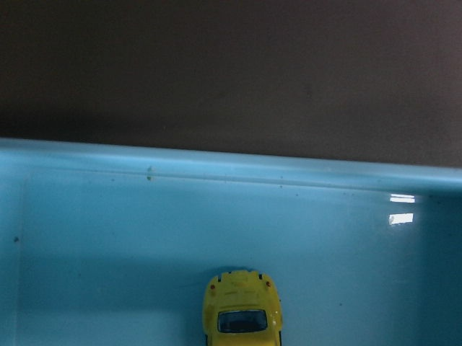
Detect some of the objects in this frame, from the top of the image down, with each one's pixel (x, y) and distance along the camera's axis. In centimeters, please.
1. blue plastic tray: [102, 245]; 21.5 cm
2. yellow toy car: [242, 308]; 17.7 cm

